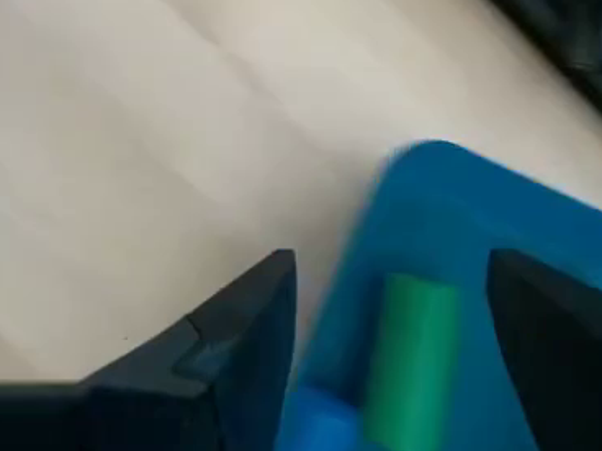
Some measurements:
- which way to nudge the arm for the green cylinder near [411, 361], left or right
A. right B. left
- A. right
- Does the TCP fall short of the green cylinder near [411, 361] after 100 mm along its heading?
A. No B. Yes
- A. No
